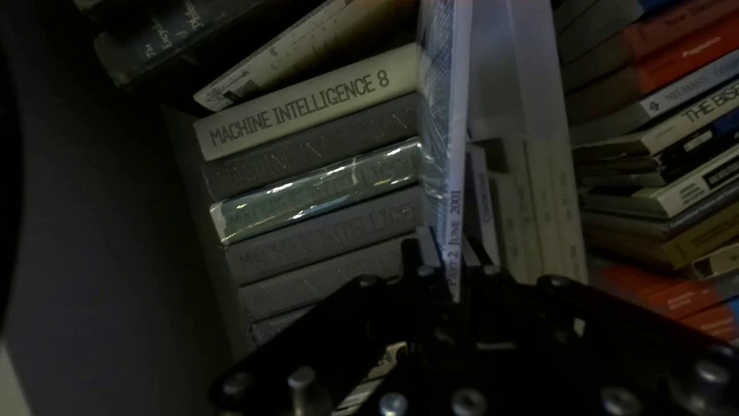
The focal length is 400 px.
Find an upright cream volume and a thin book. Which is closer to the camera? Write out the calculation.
Upright cream volume: pixel (305, 109), depth: about 36.7 cm
Thin book: pixel (459, 144), depth: about 12.9 cm
Depths: 12.9 < 36.7
Closer: thin book
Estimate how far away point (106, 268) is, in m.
0.362
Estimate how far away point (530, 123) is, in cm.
23.6
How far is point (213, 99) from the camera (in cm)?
34.6
